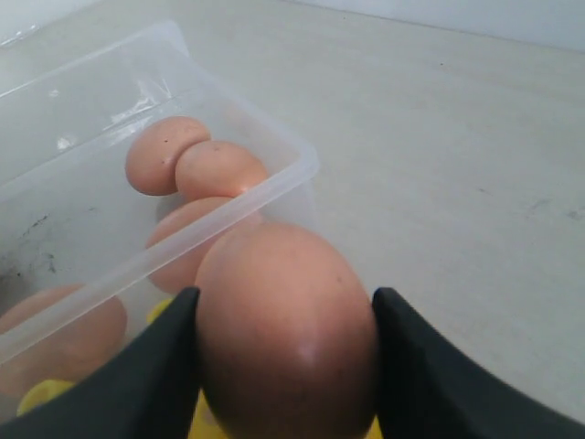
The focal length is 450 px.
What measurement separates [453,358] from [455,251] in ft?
0.458

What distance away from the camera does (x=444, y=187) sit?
0.821 feet

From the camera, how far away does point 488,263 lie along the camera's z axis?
0.677 ft

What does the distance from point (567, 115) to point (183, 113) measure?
282mm

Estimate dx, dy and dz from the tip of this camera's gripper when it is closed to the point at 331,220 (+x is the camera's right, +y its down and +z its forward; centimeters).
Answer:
(2.3, -2.1, 13.1)

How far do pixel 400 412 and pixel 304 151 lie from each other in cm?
12.3

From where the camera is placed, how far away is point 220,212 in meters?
0.181

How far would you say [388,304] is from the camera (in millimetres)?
108

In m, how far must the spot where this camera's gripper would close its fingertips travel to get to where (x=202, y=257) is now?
0.076

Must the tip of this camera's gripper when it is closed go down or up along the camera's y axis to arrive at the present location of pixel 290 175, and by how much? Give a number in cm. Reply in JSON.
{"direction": "up", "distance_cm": 4.3}

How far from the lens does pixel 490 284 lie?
0.198 meters

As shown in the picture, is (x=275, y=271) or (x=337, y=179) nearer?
(x=275, y=271)

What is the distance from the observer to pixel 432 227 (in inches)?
9.07

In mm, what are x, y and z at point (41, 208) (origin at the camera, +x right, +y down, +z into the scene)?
(-174, 6, 318)

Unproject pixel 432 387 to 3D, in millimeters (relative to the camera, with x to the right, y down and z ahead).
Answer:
(24, 32, 78)

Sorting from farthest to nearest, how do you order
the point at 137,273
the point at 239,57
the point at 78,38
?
the point at 78,38, the point at 239,57, the point at 137,273

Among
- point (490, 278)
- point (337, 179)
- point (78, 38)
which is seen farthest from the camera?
point (78, 38)

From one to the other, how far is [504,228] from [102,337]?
18.7 cm

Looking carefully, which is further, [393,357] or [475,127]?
[475,127]

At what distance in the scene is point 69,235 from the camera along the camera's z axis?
28.8cm

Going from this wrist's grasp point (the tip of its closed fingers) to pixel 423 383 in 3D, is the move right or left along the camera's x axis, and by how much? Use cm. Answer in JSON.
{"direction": "right", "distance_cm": 2.4}

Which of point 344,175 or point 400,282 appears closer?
point 400,282

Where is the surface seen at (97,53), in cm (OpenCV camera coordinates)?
(-14.7, -11.2, 34.5)

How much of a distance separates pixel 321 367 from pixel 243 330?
0.017m

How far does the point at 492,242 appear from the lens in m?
0.215

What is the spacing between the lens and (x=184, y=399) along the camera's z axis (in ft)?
0.321

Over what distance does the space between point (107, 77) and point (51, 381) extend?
25.5 cm
